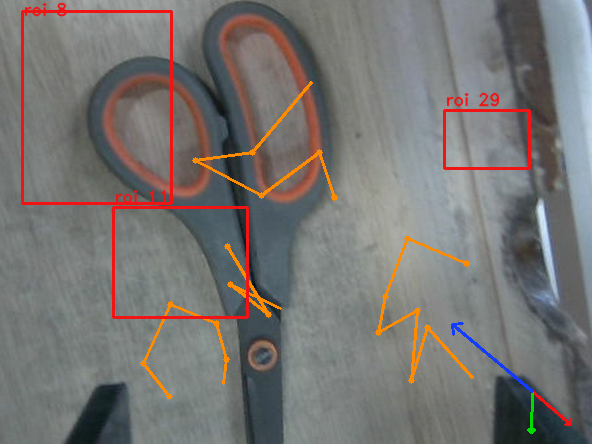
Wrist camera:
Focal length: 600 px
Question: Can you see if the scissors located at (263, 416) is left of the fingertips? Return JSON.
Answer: {"estimate": true}

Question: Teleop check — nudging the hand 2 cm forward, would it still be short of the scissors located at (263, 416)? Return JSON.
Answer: {"estimate": true}

